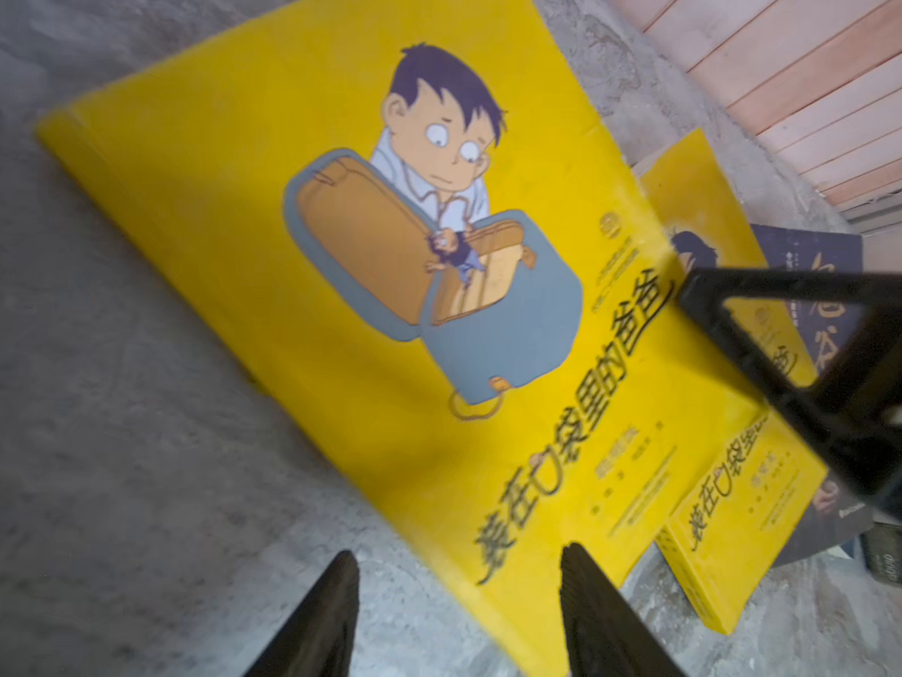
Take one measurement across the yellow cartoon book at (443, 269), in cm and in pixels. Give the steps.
Physical size ≈ 14.4 cm
Opposite edges: (288, 410), (603, 126)
Apparent size = sqrt((603 - 288)^2 + (410 - 126)^2) = 424 px
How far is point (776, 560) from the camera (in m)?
0.227
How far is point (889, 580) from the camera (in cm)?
34.8
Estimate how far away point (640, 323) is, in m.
0.151
